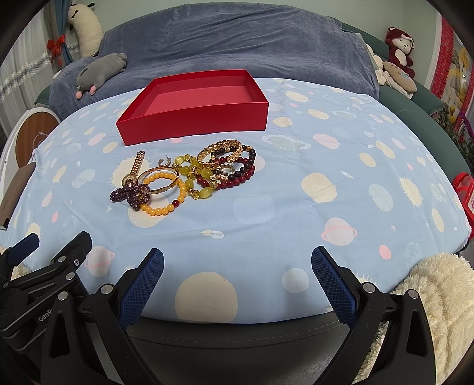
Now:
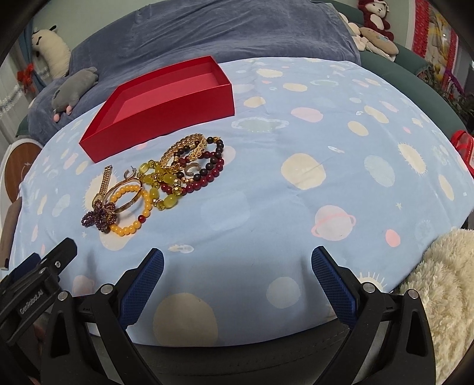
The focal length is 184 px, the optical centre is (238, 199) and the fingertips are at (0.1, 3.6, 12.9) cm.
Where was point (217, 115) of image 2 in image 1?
[250, 128]
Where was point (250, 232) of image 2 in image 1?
[272, 229]
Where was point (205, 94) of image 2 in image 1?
[242, 107]
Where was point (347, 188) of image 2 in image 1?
[352, 207]
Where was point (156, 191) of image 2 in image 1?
[192, 182]
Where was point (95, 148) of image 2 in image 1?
[128, 132]
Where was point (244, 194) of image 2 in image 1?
[271, 198]
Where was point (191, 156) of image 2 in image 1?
[229, 158]
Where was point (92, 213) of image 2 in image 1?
[123, 190]
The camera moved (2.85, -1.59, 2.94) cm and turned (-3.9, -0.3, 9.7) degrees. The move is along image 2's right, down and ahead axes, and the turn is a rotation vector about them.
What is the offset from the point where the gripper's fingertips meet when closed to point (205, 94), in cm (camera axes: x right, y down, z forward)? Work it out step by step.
Match in image 1: (242, 107)
Lens distortion: too large to triangulate
Depth by eye ≈ 20.3 cm
Right of the camera ≈ -4.2 cm
Down from the camera ≈ -13.2 cm
Offset = (right, down, depth) − fingertips = (-4.2, -13.2, 20.3) − (0.1, 3.6, 12.9) = (-4.3, -16.8, 7.4) cm
Is that point where the fingertips would close? no
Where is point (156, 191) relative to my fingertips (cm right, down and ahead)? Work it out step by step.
Match in image 1: (192, 182)
Lens distortion: too large to triangulate
Depth by eye ≈ 17.7 cm
Right of the camera ≈ -8.4 cm
Down from the camera ≈ -0.9 cm
Offset = (right, down, depth) − fingertips = (-8.4, -0.9, 17.7) − (0.1, 3.6, 12.9) = (-8.5, -4.5, 4.8) cm
Is that point where the fingertips would close? no
